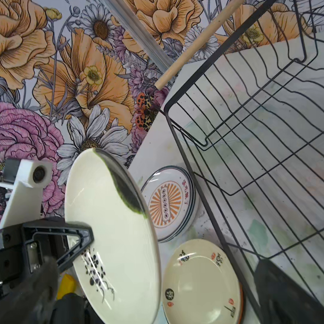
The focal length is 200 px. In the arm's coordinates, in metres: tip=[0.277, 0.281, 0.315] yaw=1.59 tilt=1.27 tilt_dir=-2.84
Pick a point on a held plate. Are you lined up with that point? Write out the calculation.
Held plate: pixel (112, 215)
Where the gripper would land if lowered straight down: (305, 310)
Error right in the image: about -0.065 m
Error up in the image: about 0.052 m
Image right, in the arm's axes = (cos(yaw), sin(yaw)) = (cos(1.59), sin(1.59)) = (-0.019, 1.000)
Image up, in the arm's axes = (-sin(yaw), cos(yaw)) = (-1.000, -0.019)
Move = error right * image right + error up * image up = -0.065 * (-0.019, 1.000) + 0.052 * (-1.000, -0.019) = (-0.051, -0.066) m
Goal = tip + move = (0.277, 0.281) + (-0.051, -0.066) = (0.226, 0.215) m
Distance to move = sqrt((-0.051)^2 + (-0.066)^2) = 0.083 m
Lined up (within 0.02 m)? 0.083 >= 0.02, so no
